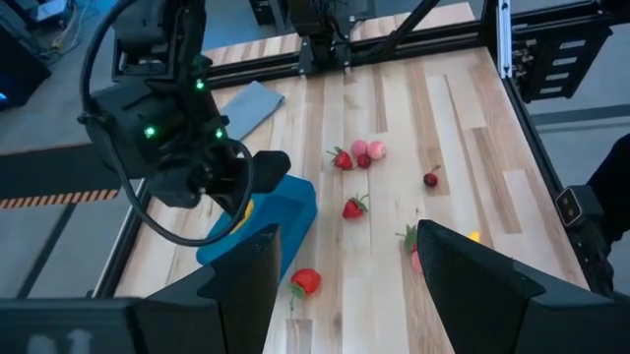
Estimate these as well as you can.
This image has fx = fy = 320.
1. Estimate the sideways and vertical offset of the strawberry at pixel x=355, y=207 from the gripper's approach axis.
1.9 inches to the right, 6.4 inches down.
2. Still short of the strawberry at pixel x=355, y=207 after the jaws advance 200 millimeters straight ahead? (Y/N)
Y.
